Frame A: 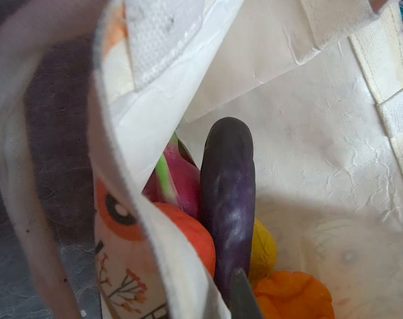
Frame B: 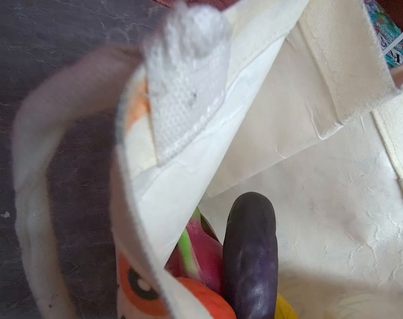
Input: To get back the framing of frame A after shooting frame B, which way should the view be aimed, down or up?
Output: down
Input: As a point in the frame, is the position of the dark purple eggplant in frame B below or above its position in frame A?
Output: below
